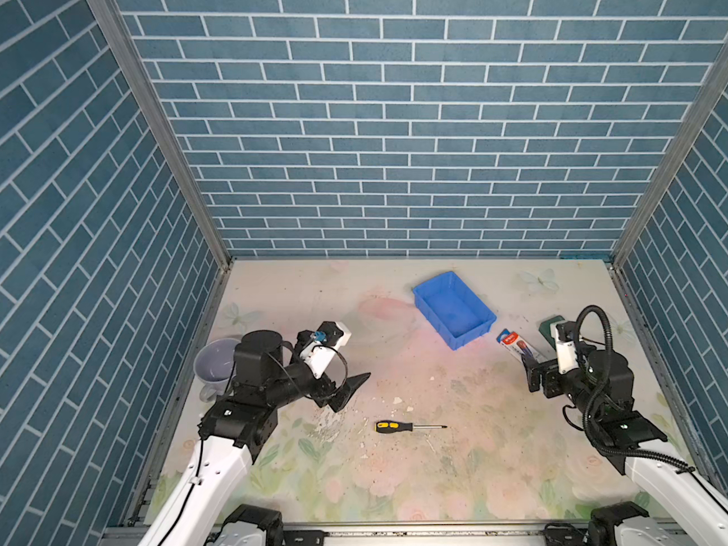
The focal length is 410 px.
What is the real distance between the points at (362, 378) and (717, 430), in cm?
77.3
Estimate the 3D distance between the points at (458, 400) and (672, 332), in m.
0.57
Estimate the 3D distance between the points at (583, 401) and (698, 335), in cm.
44.6
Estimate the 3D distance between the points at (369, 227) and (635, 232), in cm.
76.1
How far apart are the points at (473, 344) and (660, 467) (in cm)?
53.7
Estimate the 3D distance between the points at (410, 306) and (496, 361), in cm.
27.0
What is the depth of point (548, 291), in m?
1.17
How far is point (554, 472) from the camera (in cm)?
85.2
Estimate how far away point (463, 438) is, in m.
0.90
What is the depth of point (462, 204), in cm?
111.7
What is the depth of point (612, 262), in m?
1.26
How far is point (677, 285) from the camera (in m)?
1.01
